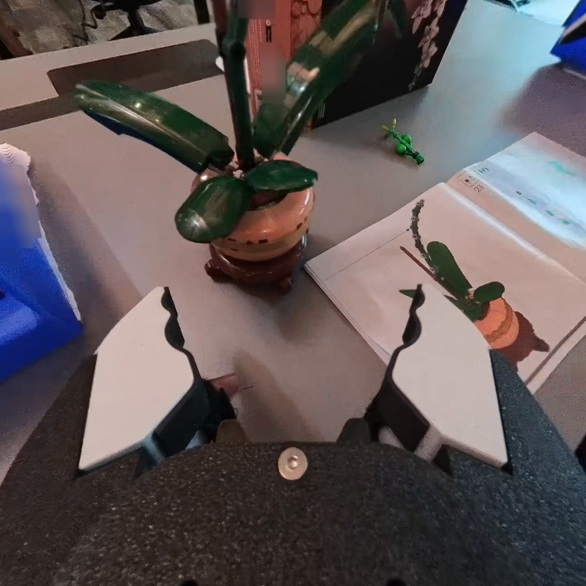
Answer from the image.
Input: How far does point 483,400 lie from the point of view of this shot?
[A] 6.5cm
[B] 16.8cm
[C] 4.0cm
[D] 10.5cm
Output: [A] 6.5cm
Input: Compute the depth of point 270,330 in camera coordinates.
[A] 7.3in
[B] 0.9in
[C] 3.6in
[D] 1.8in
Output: [A] 7.3in
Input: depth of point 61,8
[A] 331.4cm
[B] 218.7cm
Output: [B] 218.7cm
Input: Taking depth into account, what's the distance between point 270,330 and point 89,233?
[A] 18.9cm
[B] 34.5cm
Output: [A] 18.9cm
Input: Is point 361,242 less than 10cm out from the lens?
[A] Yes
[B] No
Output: [B] No
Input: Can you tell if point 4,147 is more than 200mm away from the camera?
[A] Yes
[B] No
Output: [A] Yes
